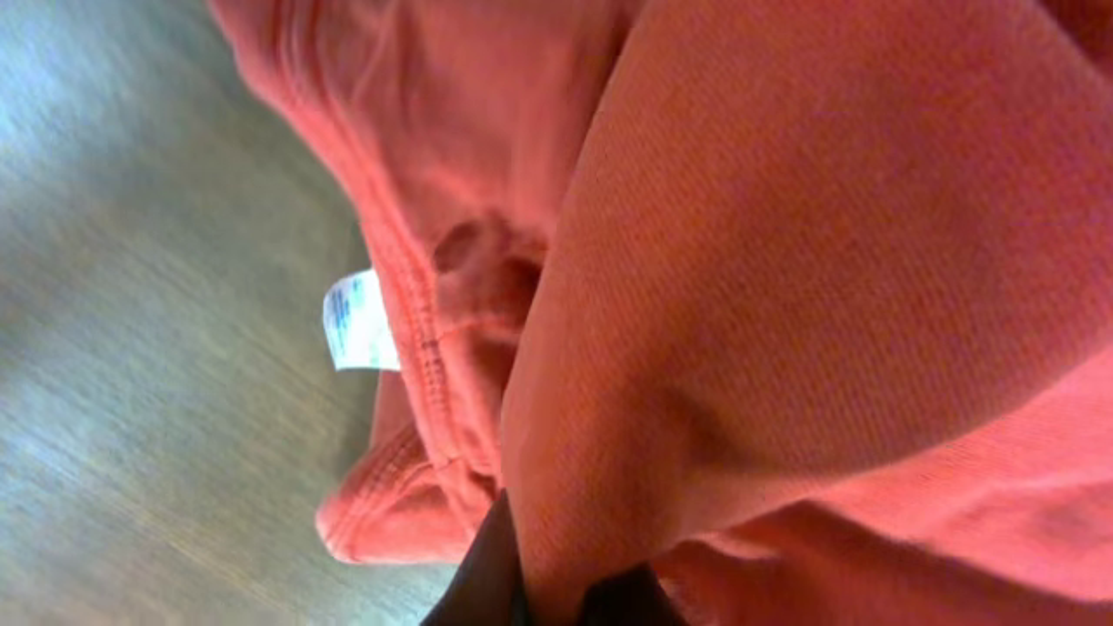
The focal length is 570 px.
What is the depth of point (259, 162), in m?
0.161
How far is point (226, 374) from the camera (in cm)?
18.8
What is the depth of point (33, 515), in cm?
22.3
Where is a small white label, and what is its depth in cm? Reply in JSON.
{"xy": [357, 329], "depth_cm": 17.1}
